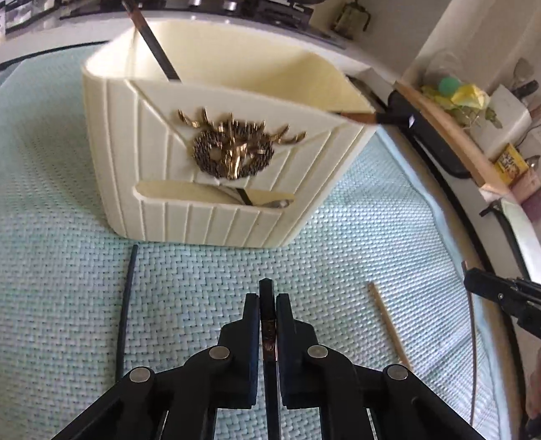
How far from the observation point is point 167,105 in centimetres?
9.4

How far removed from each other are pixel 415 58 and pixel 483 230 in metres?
0.641

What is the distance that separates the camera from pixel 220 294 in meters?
0.174

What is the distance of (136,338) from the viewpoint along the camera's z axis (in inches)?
5.37

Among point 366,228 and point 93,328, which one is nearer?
point 93,328

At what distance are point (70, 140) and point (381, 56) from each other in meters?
0.999

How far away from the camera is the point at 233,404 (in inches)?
2.41

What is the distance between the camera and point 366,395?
0.062 m

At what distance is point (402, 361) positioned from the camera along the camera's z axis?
18.6 centimetres

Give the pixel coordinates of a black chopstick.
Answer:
(267, 289)

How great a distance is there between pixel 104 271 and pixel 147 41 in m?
0.168

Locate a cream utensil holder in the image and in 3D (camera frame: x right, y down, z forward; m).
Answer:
(225, 176), at (-0.023, -0.022, 0.131)

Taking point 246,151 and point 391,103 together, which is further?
point 391,103

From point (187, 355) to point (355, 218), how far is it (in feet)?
0.693

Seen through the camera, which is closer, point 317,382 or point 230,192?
point 317,382

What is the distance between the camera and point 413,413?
1.78 inches

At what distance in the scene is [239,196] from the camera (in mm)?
151

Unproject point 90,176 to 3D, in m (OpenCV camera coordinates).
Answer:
(-0.162, -0.042, 0.191)

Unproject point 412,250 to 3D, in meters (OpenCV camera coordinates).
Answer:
(0.171, 0.035, 0.277)
